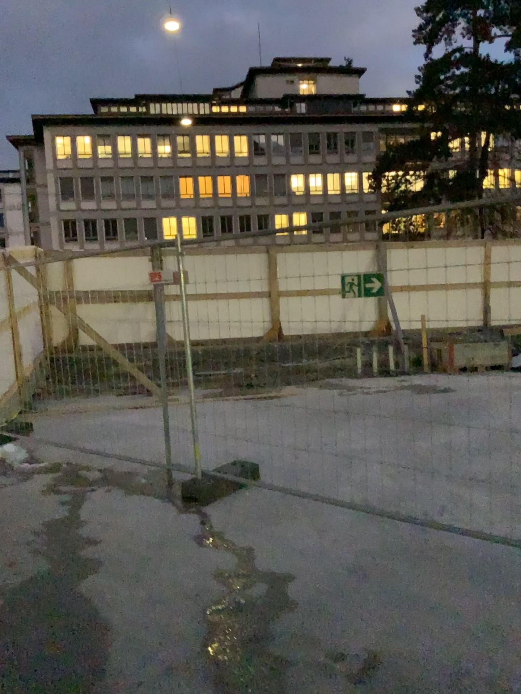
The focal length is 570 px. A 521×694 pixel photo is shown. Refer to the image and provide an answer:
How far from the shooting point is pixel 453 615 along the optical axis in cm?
266

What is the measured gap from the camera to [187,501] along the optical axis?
4.19m

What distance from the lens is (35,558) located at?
341 cm

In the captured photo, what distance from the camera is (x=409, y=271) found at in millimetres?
3238

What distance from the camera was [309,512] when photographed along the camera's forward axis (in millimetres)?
3916

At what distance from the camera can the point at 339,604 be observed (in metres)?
2.78

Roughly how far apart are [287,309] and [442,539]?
172 cm

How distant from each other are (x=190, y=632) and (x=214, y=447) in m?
1.97

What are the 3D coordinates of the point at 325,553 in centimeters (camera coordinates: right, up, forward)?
(38, -124, 333)

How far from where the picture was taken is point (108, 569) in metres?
3.23

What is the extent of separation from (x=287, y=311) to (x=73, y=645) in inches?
88.9

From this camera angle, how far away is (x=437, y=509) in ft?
12.1

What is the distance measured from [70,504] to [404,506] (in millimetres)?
2397

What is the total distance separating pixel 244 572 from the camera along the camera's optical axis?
10.3 ft

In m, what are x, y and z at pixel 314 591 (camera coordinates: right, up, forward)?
(0.28, -1.28, 2.91)

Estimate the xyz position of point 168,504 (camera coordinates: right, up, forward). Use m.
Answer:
(-0.66, -1.20, 4.18)

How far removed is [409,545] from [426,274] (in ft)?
5.23
